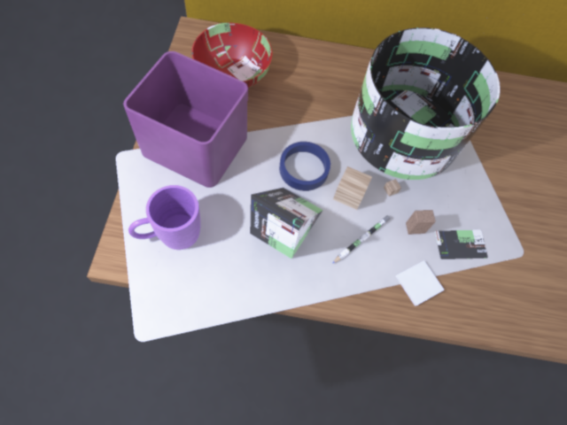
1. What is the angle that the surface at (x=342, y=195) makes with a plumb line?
0°
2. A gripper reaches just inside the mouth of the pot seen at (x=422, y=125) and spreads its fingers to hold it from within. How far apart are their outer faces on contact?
21 centimeters
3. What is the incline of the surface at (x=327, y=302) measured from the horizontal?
5°
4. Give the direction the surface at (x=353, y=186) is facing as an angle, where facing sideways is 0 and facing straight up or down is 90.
90°
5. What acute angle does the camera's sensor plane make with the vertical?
64°
